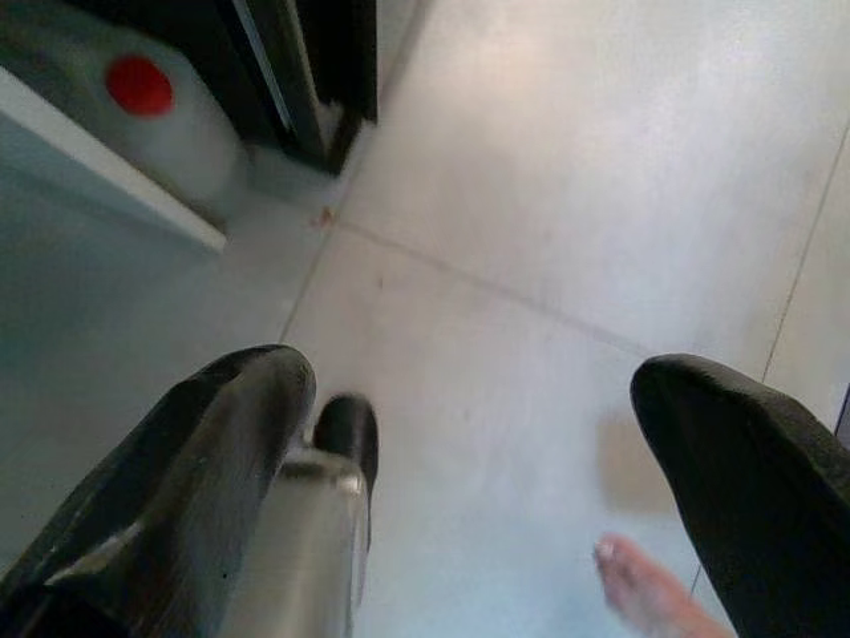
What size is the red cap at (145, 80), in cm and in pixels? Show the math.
Physical span ~ 4.2 cm
Edges: (121, 106), (159, 67)
Span in pixels = sqrt((159 - 121)**2 + (106 - 67)**2) = 54 px
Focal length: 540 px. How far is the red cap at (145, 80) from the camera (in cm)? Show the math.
Distance from the camera = focal length * physical span / span in pixels = 540 * 4.2 / 54 = 42.0 cm
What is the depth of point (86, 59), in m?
0.384
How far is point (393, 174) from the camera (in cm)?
64.1
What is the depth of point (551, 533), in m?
0.643
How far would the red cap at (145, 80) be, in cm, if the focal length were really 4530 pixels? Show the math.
Distance from the camera = focal length * physical span / span in pixels = 4530 * 4.2 / 54 = 352.3 cm
